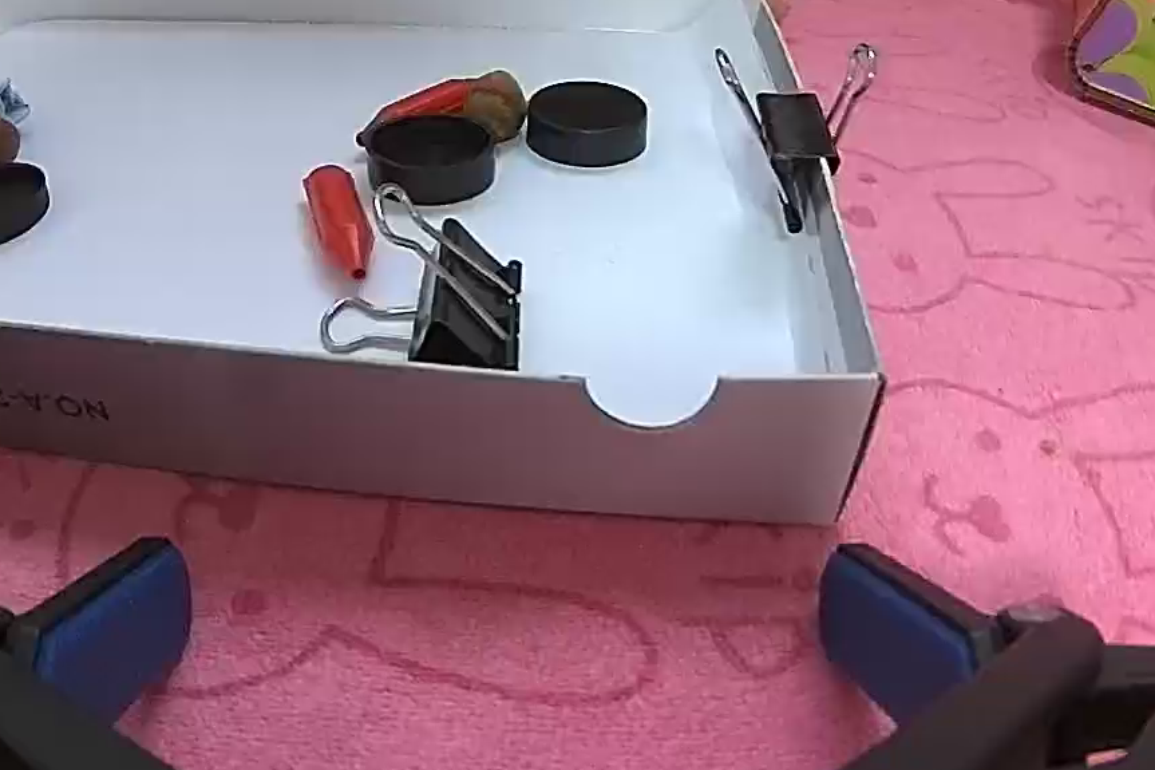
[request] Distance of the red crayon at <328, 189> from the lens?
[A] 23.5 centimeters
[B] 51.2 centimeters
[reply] [A]
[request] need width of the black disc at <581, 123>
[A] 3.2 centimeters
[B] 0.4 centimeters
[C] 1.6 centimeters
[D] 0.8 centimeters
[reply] [A]
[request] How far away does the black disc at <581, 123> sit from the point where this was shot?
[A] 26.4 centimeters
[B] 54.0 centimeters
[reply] [A]
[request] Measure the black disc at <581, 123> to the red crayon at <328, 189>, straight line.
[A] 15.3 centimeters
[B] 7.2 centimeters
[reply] [B]
